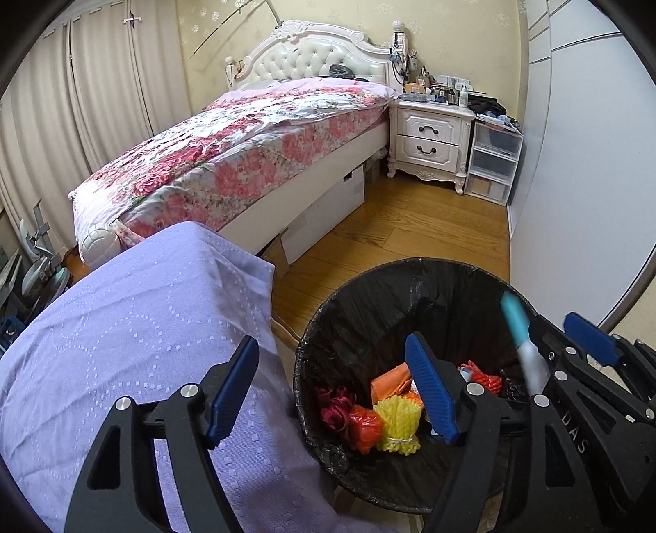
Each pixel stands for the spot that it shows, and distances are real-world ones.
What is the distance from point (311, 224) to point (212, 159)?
616 mm

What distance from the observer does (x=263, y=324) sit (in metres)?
0.268

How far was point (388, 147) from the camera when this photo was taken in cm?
154.8

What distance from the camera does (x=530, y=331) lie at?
12.2 centimetres

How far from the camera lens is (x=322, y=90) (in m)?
1.161

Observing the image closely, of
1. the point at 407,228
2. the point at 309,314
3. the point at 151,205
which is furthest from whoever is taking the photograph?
the point at 407,228

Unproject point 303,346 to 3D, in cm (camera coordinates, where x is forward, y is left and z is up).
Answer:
(22.8, 2.6, -6.6)

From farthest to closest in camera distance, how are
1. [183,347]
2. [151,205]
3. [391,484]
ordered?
[151,205] > [391,484] > [183,347]

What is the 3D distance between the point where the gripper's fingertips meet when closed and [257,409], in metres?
0.060

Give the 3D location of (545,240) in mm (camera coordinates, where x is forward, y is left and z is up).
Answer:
(603, -713, 116)

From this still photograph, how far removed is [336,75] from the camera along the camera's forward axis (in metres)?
1.441

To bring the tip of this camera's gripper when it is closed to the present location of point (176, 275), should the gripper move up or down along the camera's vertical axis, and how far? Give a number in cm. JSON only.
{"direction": "up", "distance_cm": 3.5}

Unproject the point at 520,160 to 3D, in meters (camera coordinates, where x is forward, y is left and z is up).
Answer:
(1.142, -1.203, 0.731)

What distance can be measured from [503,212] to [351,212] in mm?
1010

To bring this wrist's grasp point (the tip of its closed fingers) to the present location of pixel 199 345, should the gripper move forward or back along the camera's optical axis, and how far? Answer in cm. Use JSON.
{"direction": "forward", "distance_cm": 1.9}

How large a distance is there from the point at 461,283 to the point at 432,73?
1.886 metres

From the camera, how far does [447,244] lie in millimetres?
1151

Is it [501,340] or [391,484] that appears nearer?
[391,484]

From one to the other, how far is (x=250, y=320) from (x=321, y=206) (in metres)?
0.957

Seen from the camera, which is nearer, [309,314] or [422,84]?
[309,314]

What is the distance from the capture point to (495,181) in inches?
51.68

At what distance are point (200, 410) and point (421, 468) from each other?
0.248m

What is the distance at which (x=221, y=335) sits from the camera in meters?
0.159

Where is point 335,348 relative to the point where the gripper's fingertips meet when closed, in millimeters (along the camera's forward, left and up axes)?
(127, -5, -42)

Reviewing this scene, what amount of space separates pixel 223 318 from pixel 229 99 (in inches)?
92.76

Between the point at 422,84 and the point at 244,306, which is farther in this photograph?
the point at 422,84

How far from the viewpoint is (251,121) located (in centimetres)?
69.1
